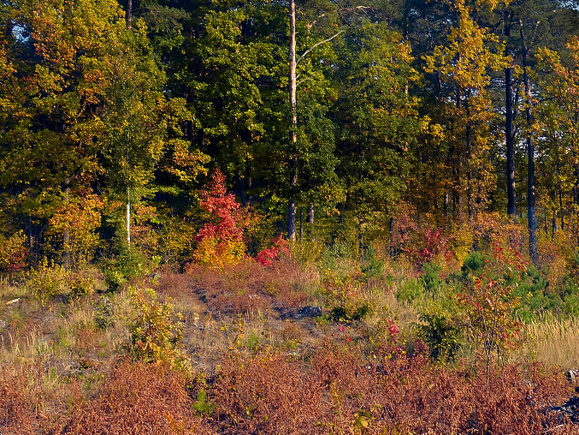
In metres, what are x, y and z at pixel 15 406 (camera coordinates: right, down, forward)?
(-3.22, 2.21, 6.69)

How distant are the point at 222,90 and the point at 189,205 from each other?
208 inches

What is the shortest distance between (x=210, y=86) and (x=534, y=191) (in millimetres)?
17607

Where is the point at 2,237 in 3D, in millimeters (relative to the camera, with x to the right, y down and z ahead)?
(-9979, 645, 19408)

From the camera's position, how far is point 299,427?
5.61 meters

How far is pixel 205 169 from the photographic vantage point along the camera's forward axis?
71.1ft

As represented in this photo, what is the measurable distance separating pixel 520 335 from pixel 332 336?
3.23 meters

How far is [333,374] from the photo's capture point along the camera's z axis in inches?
290

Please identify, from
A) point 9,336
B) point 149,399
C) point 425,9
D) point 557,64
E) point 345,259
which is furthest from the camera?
point 425,9

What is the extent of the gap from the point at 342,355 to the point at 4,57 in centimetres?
1730

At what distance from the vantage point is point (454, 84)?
943 inches

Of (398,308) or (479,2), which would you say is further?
(479,2)

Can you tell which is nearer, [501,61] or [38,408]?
[38,408]

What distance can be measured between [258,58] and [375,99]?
559 cm

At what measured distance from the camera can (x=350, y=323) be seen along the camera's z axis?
10.7 m

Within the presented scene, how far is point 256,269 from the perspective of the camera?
16238mm

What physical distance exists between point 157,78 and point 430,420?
60.6ft

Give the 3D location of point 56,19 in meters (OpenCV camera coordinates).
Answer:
(-8.23, -7.06, 18.95)

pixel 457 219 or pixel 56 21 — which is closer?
pixel 56 21

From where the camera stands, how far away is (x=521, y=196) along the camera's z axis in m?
28.0

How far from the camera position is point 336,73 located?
83.7 ft

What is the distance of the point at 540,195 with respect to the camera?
27.5 m

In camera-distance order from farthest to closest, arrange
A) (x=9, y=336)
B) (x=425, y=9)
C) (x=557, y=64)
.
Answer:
(x=425, y=9), (x=557, y=64), (x=9, y=336)
